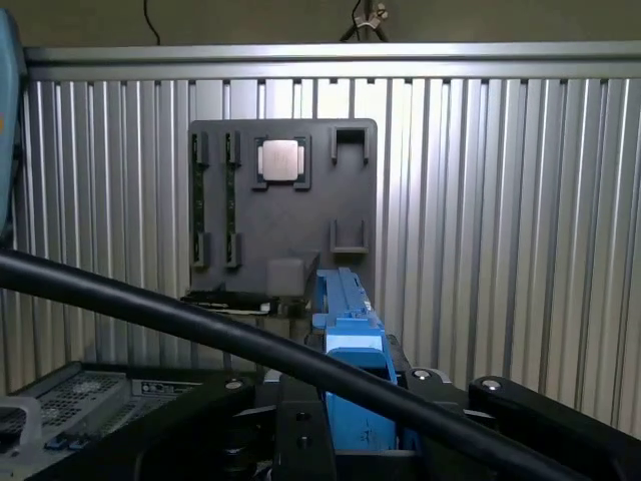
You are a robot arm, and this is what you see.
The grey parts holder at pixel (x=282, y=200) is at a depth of 43.5 centimetres.
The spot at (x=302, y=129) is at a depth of 42.5 centimetres.
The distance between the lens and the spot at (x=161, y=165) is 45.1 centimetres.
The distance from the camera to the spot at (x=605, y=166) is 41.5 centimetres.
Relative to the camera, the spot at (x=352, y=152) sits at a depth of 42.6 centimetres.
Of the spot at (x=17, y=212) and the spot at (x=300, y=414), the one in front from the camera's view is the spot at (x=300, y=414).
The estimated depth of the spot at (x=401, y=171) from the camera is 42.9 centimetres.
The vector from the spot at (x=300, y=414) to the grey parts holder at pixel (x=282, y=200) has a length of 35.9 centimetres.
